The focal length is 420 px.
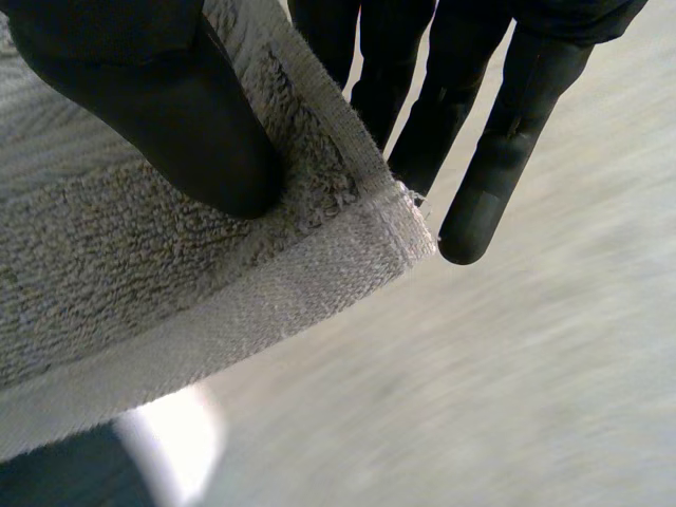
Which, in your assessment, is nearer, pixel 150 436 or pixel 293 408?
pixel 150 436

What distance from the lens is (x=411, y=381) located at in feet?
2.111

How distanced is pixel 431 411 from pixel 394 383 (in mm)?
76

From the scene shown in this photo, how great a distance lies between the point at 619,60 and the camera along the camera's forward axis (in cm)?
54.3

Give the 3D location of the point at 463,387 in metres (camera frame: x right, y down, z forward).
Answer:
(0.200, 0.213, 0.644)

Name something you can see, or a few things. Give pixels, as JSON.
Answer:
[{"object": "grey towel", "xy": [160, 285]}]

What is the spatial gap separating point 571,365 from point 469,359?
0.524 feet

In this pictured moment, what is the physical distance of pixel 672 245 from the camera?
0.596 metres

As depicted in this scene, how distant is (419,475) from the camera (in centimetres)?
67.6

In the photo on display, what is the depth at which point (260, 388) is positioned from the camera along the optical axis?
0.647 metres

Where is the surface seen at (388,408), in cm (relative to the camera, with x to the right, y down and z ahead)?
(8.5, 24.9, 65.3)

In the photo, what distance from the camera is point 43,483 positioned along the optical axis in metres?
0.317

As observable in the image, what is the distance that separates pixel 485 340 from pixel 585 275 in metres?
0.175

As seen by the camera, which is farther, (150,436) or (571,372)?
(571,372)

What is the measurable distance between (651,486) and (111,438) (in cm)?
80.5

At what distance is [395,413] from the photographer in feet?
2.147

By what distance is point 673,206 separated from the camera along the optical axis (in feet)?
1.919
